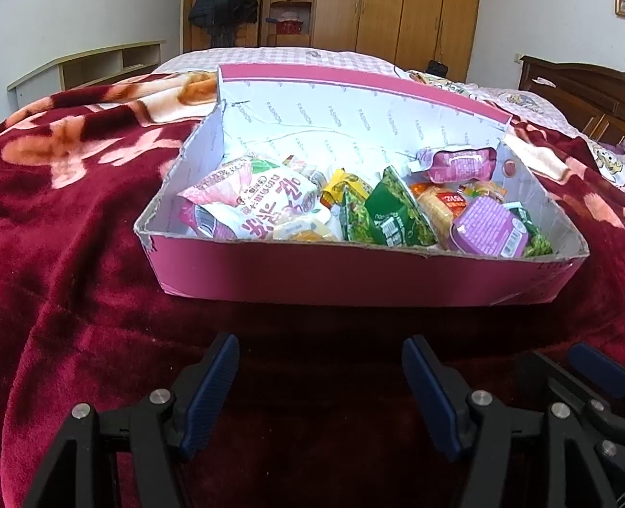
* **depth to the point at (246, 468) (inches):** 4.0
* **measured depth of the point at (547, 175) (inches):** 14.9
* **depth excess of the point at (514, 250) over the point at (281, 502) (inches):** 2.1
